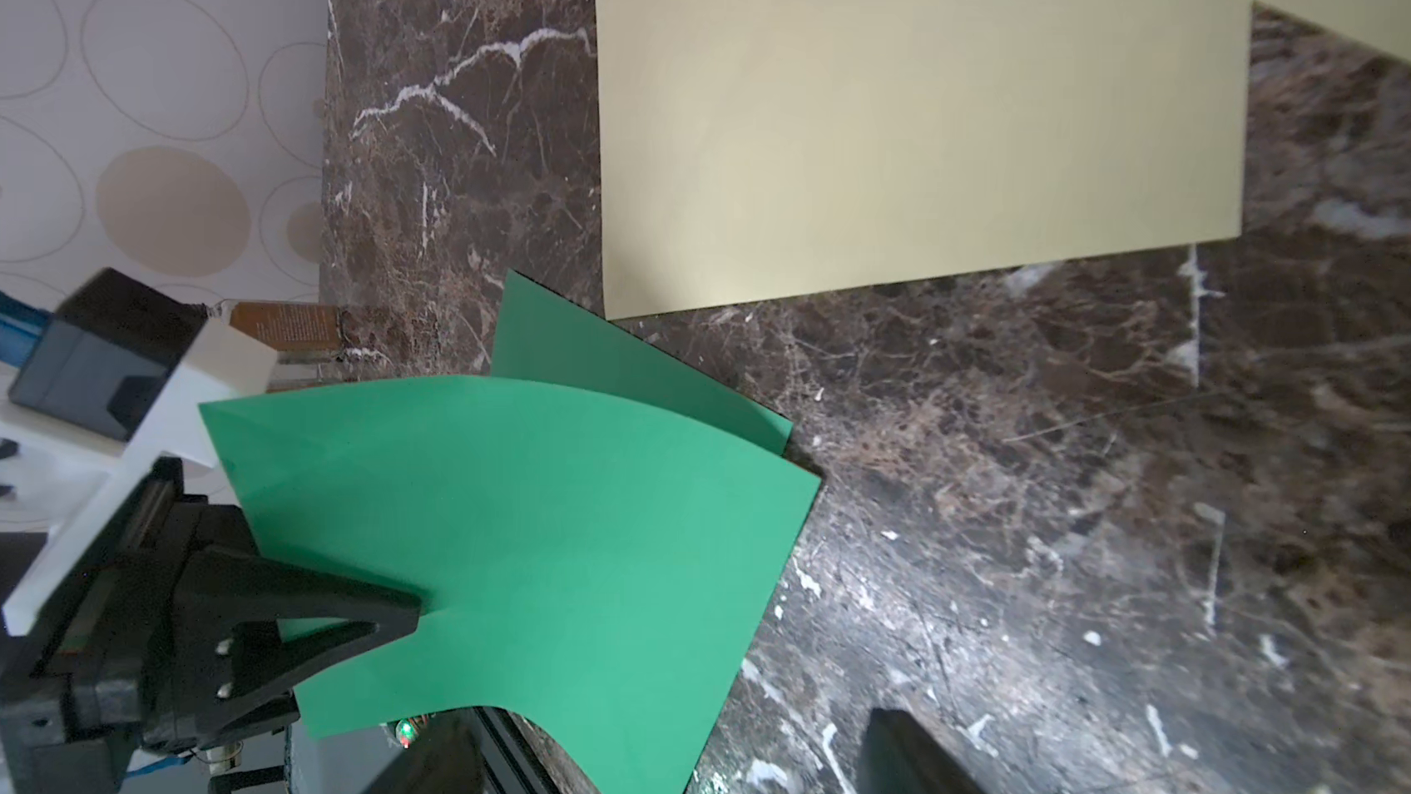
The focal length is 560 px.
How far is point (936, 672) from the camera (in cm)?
16.1
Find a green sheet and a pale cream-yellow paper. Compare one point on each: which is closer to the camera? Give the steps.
Green sheet: at (559, 344), depth ≈ 27.3 cm
Pale cream-yellow paper: at (886, 104), depth ≈ 15.9 cm
Comparison: 15.9 < 27.3
Closer: pale cream-yellow paper
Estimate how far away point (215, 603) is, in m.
0.160
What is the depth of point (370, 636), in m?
0.198
